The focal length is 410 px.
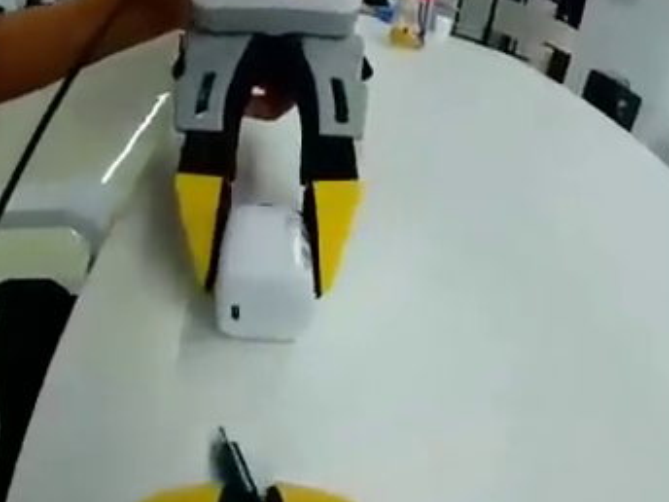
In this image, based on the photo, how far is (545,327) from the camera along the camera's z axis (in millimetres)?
213

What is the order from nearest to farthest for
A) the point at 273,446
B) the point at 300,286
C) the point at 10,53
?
the point at 273,446 → the point at 300,286 → the point at 10,53

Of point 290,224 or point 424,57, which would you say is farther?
point 424,57

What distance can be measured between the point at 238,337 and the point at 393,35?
0.922 metres

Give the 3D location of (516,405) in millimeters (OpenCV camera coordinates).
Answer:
(87, 66, 167)

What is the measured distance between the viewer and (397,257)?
231mm

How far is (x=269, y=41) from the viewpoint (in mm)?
197

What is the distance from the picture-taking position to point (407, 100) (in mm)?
502

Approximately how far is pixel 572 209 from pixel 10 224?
1.875 feet

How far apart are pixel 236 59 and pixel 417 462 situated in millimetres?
197

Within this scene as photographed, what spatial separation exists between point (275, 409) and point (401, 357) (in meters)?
0.062

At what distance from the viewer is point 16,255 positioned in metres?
0.333

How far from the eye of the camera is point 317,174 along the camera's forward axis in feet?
0.591

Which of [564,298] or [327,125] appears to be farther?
[564,298]

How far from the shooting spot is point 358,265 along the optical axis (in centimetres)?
21.7

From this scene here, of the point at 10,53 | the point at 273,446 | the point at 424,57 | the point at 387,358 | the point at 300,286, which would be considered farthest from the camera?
the point at 424,57

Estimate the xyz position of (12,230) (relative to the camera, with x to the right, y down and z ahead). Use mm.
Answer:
(-331, -34, 334)

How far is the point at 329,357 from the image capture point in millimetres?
167

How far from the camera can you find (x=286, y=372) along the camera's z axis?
0.513ft

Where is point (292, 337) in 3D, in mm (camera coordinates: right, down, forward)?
(-17, 36, 167)

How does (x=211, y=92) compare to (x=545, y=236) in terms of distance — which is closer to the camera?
(x=211, y=92)

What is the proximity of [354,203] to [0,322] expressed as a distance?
29.8 centimetres

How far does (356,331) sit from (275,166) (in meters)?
0.152
